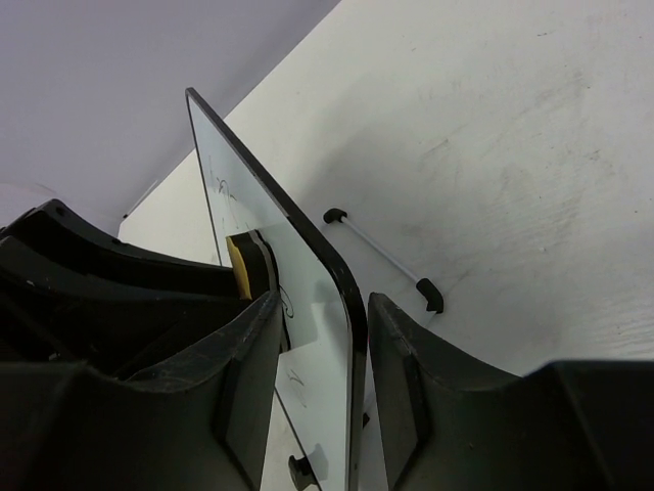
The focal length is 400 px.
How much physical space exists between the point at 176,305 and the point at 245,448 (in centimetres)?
12.6

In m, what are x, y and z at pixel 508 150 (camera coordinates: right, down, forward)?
(0.123, -0.063, 0.269)

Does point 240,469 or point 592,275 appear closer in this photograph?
point 240,469

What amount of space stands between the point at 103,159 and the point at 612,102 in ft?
2.79

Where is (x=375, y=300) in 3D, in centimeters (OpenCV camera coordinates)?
(1.6, 1.8, 13.0)

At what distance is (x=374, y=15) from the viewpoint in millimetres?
431

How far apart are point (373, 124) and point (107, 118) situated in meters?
0.56

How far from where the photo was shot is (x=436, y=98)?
0.33 meters

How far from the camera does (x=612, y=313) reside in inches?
7.88

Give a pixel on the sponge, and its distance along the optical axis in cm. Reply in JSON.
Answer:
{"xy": [242, 268], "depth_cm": 21.1}

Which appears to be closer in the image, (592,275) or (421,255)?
(592,275)

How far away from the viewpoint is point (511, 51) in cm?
29.0

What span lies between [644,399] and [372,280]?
0.29 m

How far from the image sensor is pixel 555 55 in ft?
0.86

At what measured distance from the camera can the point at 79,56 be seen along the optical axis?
58.9 centimetres

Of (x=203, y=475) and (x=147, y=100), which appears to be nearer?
(x=203, y=475)

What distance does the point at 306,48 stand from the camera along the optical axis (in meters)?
0.53

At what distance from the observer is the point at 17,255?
173mm
